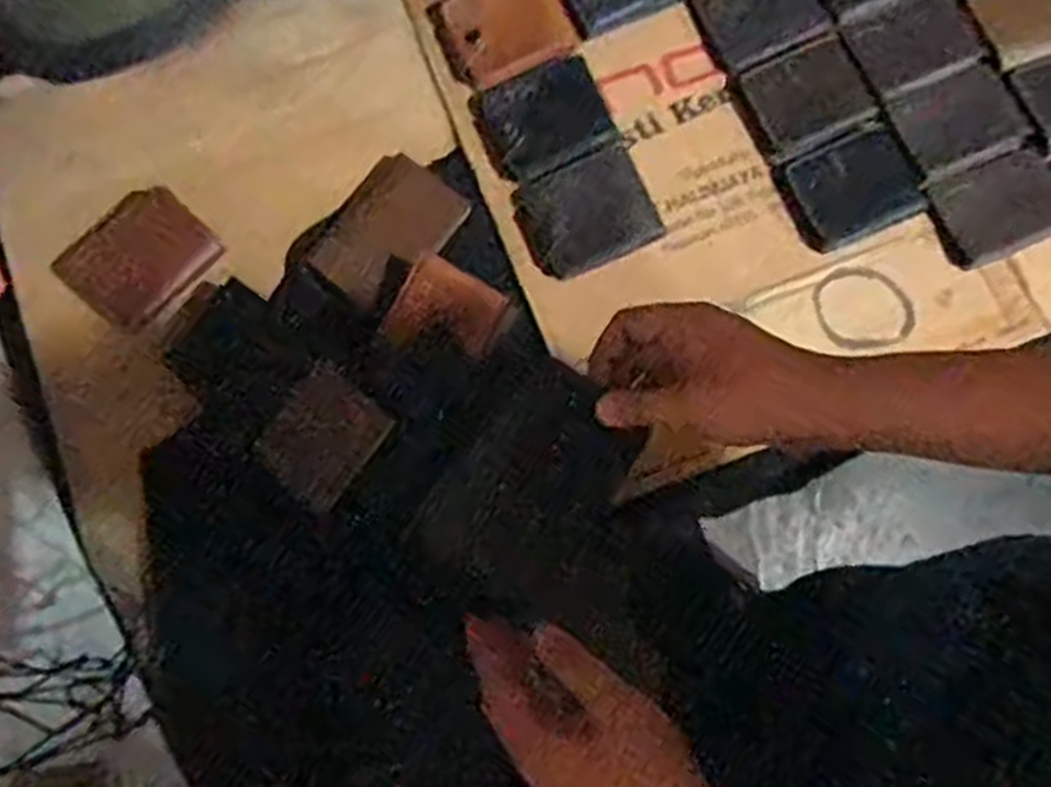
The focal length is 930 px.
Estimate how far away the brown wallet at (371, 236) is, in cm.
86.7
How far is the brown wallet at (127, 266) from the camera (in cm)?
85.8
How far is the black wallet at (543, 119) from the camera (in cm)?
87.6
